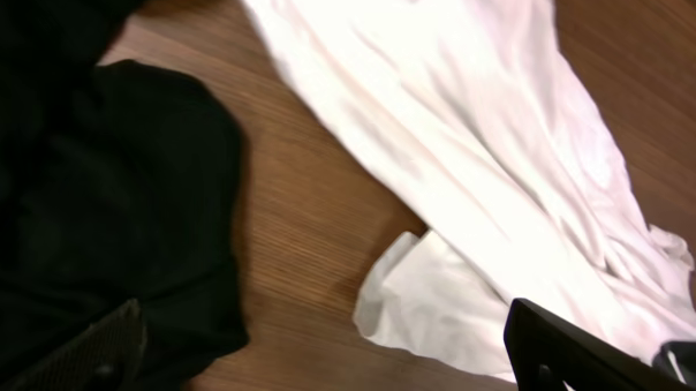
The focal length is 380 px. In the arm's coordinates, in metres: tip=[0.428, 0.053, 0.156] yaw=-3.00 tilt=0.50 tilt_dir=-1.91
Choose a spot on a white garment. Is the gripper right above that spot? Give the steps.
White garment: pixel (421, 61)
Spot straight below the gripper: (266, 229)
Offset right in the picture ≈ 0.107 m
Offset up in the picture ≈ 0.120 m
Picture right, in the arm's axes = (cos(yaw), sin(yaw)) = (cos(-3.00), sin(-3.00)) = (-0.990, -0.141)
Picture up, in the arm's axes = (-sin(yaw), cos(yaw)) = (0.141, -0.990)
Move = offset right × picture right + offset up × picture up = 0.107 × (-0.990, -0.141) + 0.120 × (0.141, -0.990) = (-0.089, -0.134) m
Goal = tip + move = (0.428, 0.053) + (-0.089, -0.134) = (0.339, -0.081) m
Distance to move = √((-0.089)² + (-0.134)²) = 0.161 m
Lined up (within 0.02 m)? 0.161 ≥ 0.02, so no
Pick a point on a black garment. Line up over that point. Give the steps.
Black garment: pixel (100, 147)
Spot straight below the gripper: (266, 229)
Offset right in the picture ≈ -0.096 m
Offset up in the picture ≈ 0.051 m
Picture right, in the arm's axes = (cos(yaw), sin(yaw)) = (cos(-3.00), sin(-3.00)) = (-0.990, -0.141)
Picture up, in the arm's axes = (-sin(yaw), cos(yaw)) = (0.141, -0.990)
Move = offset right × picture right + offset up × picture up = -0.096 × (-0.990, -0.141) + 0.051 × (0.141, -0.990) = (0.102, -0.037) m
Goal = tip + move = (0.428, 0.053) + (0.102, -0.037) = (0.530, 0.016) m
Distance to move = √(0.102² + (-0.037)²) = 0.109 m
Lined up before moving (within 0.02 m)? 0.109 ≥ 0.02, so no
